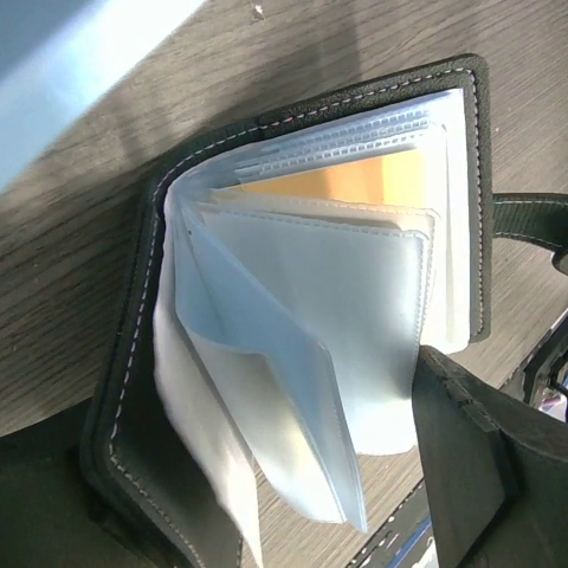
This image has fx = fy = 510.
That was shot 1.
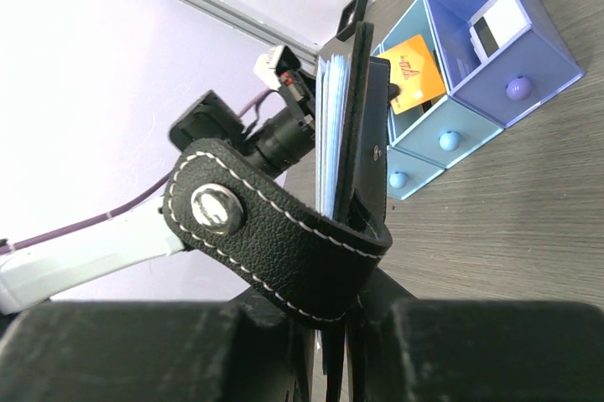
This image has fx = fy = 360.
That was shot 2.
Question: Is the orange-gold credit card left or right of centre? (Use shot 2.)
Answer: Right.

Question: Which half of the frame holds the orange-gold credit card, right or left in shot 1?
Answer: Right.

